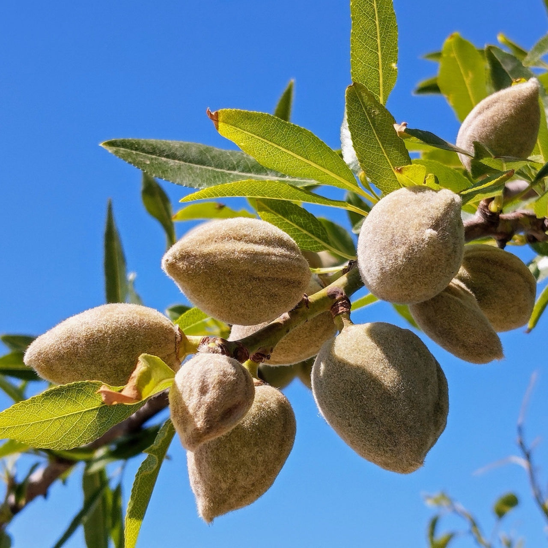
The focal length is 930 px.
**Question:** quick q: the small unripe almond at column 103, row 344 under 5 inches from the cam?
**Answer:** no

**Question:** Pick the farther one: the leaf at column 193, row 163 or the cluster of almonds at column 346, row 363.
**Answer:** the leaf

**Question:** I want to know how far the twig at column 64, row 464 is from the camera. (in inches)
**Answer:** 13.1 inches

**Question:** What's the depth of the spot at column 395, row 292 in this frame? (in inches)
**Answer:** 7.8 inches

